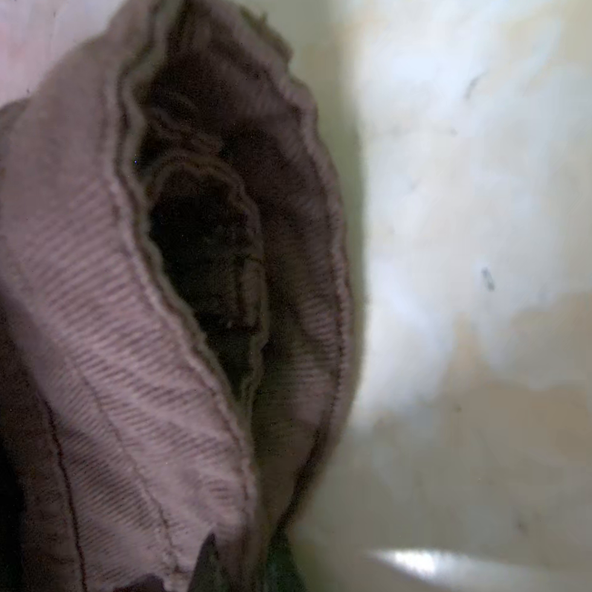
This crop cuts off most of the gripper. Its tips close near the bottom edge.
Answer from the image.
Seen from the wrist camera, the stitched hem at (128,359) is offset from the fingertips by 0.8 in left.
